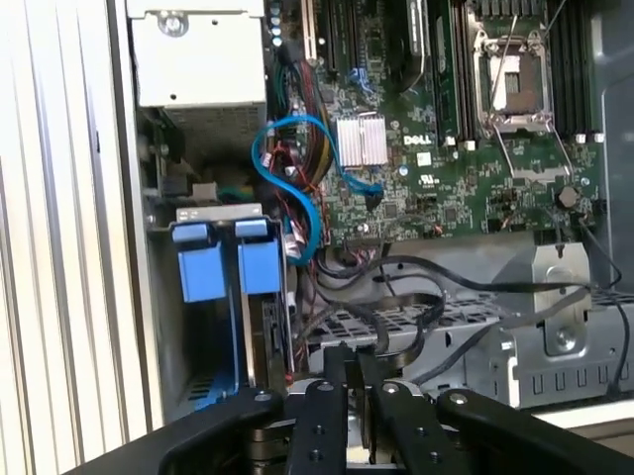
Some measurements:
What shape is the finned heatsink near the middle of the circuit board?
The heatsink looks roughly square from above.
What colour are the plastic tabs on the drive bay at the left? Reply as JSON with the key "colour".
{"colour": "blue"}
In three-dimensional space, how far apart are the spot seen at 462,314 and the spot seen at 262,267? Tell me briefly.
7.5 in
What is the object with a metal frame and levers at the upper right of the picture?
A CPU socket
The spot seen at 262,267 — depth? Tell me briefly.
About 8.2 in from the camera.
how far away is the spot at 456,351 from the camera in this shot
Tell me briefly.
Close to 10.8 in.
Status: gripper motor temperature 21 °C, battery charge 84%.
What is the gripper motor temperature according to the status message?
21 °C
